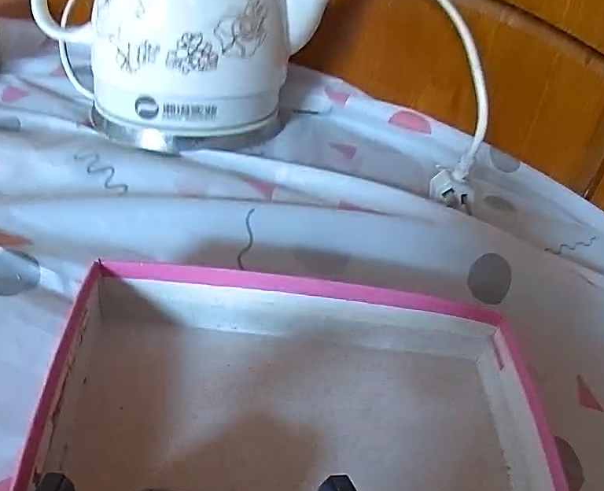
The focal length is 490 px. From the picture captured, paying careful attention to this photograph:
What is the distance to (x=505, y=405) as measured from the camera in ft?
0.627

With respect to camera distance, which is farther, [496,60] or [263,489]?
[496,60]

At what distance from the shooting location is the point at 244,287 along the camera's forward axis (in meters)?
0.192

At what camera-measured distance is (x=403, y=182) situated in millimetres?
352

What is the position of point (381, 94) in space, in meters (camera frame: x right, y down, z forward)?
(0.077, -0.139, 0.428)

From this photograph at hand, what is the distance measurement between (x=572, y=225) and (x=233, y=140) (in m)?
0.292

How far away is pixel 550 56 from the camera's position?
361 millimetres

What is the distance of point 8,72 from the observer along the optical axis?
41.1 centimetres

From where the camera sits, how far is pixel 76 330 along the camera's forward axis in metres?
0.154

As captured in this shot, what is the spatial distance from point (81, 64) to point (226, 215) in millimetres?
254

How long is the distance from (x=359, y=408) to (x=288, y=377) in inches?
1.23

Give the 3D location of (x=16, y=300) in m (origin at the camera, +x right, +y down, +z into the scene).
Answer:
(-0.128, 0.021, 0.189)

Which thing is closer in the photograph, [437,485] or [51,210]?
[437,485]

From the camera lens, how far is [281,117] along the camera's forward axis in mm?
402

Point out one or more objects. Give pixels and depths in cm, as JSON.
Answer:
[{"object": "pink-rimmed tray", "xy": [531, 409], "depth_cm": 17.4}]

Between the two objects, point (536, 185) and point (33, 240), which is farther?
point (536, 185)

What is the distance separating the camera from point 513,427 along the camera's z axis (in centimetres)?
18.1

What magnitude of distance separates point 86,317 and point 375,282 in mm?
146
